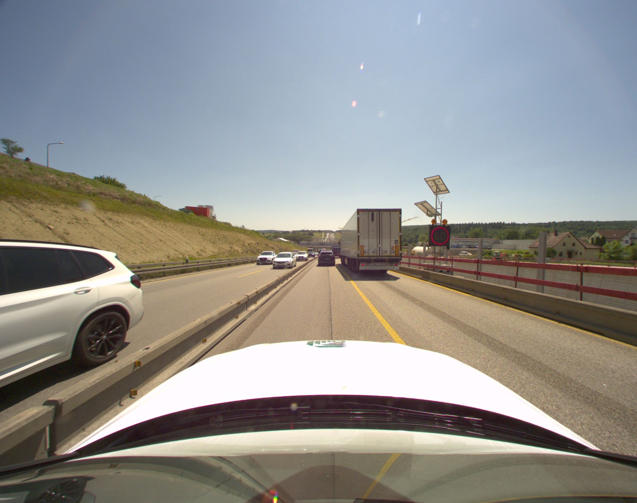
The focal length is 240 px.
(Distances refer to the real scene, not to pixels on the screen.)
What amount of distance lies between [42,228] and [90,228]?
3457mm

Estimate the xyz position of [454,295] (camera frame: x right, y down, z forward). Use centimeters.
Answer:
(445, 152, 807)

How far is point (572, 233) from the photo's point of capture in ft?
223

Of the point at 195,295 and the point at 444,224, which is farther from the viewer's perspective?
the point at 444,224

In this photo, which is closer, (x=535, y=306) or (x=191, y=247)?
(x=535, y=306)

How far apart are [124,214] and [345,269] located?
23811mm

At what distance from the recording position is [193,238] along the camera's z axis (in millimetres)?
32150

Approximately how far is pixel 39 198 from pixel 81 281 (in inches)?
918

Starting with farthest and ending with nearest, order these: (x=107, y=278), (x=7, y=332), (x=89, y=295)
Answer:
(x=107, y=278), (x=89, y=295), (x=7, y=332)

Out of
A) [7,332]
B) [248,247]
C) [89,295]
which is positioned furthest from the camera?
[248,247]

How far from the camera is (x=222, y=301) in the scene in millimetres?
7414

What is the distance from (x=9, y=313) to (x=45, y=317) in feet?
0.98

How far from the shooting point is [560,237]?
2736 inches

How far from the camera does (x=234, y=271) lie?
18.4 metres

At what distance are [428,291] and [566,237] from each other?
8900 centimetres

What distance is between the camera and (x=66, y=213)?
18.0 meters

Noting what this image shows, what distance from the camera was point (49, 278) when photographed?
310cm

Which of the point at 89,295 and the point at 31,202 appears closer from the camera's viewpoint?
the point at 89,295

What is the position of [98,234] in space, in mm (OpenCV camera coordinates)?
(-17250, -1200, 18356)

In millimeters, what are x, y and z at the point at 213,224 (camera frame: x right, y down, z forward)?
(-22718, -5202, 49688)

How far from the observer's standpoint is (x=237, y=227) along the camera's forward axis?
65180 mm

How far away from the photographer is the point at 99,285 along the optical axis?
326cm

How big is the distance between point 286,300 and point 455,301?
5.06 metres
